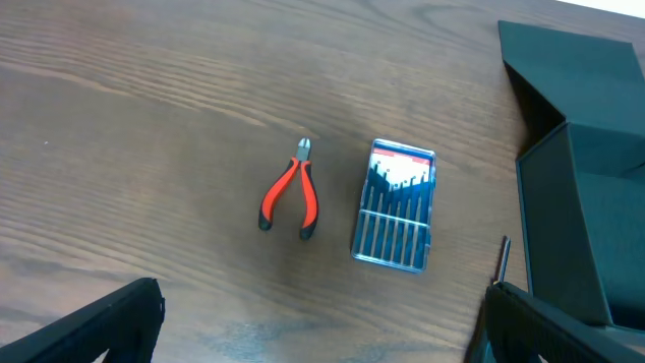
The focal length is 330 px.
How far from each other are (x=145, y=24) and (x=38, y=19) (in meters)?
0.132

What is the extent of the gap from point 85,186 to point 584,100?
1.755ft

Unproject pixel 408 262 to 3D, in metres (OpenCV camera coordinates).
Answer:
(0.081, 0.077, 0.311)

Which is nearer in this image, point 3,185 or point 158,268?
point 158,268

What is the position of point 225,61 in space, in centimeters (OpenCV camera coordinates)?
(-12.1, -14.9, 41.0)

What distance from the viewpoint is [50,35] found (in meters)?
0.410

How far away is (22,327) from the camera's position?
273 mm

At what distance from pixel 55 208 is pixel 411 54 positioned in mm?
440

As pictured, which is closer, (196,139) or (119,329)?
(119,329)

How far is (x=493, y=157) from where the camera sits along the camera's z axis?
14.79 inches

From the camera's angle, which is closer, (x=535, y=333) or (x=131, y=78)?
(x=535, y=333)

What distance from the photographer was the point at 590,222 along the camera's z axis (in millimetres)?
346

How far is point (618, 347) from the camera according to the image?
0.060 metres

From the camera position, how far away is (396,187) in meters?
0.343

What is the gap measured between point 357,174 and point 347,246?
8.0cm

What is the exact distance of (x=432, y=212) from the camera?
342 millimetres

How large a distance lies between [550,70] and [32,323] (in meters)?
0.628

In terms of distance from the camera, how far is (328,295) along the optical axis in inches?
11.81

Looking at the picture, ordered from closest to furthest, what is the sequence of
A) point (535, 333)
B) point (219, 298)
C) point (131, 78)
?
point (535, 333) → point (219, 298) → point (131, 78)

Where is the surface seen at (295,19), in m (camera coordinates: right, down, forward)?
(-0.037, -0.221, 0.449)

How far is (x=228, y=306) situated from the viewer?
0.952 ft

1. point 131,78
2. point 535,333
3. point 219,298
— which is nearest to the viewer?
point 535,333

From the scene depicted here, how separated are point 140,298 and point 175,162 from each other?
0.287m
